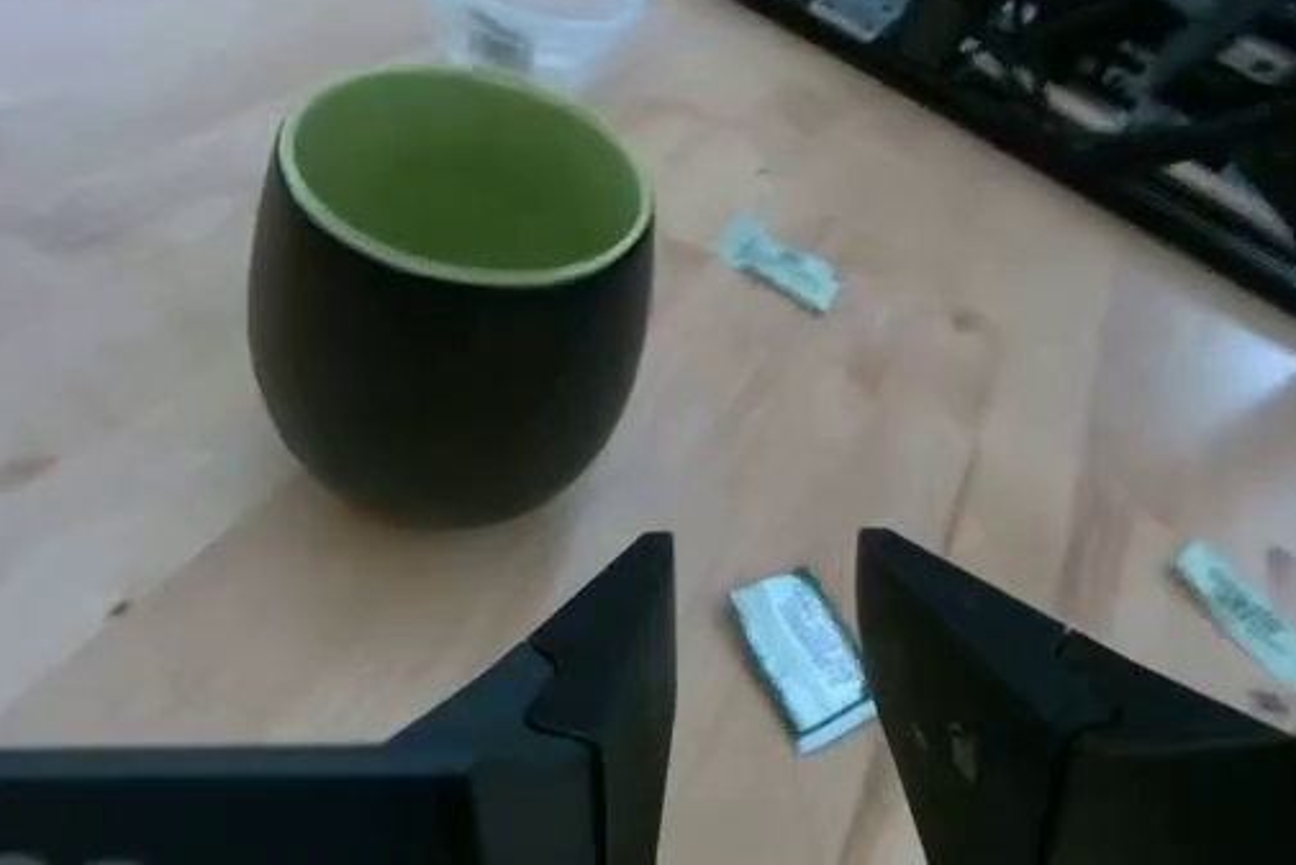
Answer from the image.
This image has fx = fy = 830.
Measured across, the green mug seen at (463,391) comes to 9.1 centimetres.
